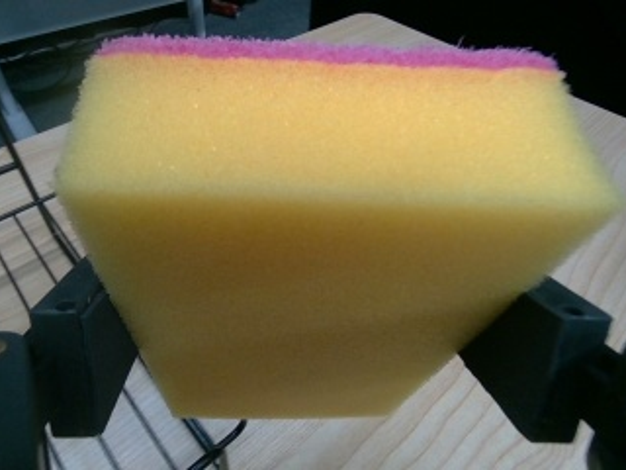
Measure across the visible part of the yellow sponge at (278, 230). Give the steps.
Physical span ~ 6.1 cm
Endpoints: (73, 223), (581, 241)
Span in the image = sqrt((581 - 73)**2 + (241 - 223)**2) = 508 px
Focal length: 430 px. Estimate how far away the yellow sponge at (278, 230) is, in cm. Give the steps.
Depth = focal length * physical span / span in the image = 430 * 6.1 / 508 = 5.2 cm
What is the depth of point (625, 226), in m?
0.304
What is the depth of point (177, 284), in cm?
6.1
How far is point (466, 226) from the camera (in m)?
0.049
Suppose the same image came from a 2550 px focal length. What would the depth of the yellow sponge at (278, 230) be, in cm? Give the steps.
Depth = focal length * physical span / span in the image = 2550 * 6.1 / 508 = 30.6 cm
